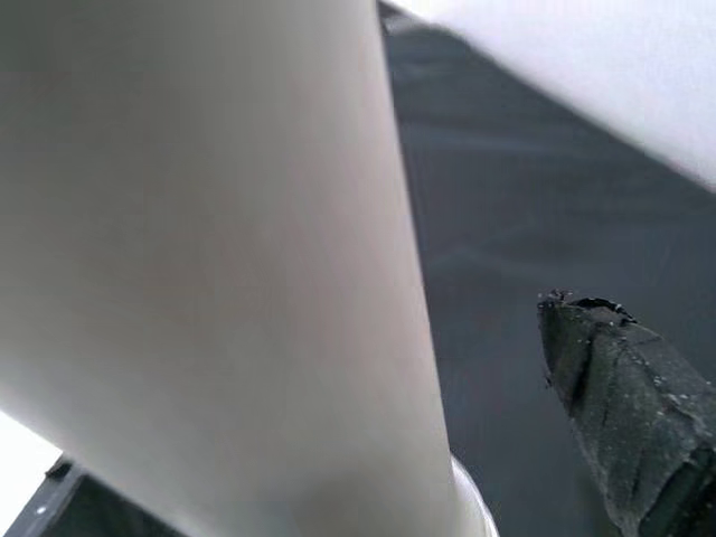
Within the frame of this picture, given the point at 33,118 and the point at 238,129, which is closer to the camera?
the point at 33,118

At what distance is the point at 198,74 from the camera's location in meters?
0.064

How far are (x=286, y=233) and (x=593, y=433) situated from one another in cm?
6.4

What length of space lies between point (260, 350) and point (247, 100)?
0.141 feet

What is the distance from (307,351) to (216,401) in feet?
0.034

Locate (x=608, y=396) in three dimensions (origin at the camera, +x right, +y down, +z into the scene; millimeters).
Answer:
(40, 22, 74)

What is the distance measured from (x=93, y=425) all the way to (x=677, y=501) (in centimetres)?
7.5

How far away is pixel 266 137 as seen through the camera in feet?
0.199

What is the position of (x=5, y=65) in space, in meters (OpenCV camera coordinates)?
(-0.033, -0.018, 0.042)

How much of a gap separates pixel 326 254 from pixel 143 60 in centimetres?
3.6

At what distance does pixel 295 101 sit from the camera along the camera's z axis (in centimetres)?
7.3

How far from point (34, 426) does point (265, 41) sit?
0.059 meters

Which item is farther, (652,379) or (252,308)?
(652,379)

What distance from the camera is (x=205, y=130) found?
0.064 metres

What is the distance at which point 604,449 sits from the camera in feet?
0.246

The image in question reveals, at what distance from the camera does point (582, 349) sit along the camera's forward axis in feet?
0.270

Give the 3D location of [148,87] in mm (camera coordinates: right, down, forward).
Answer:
(-29, -24, 62)

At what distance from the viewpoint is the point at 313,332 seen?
4.6cm

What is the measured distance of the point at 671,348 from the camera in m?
0.074

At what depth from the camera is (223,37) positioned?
0.211 ft

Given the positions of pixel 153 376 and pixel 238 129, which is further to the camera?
pixel 238 129
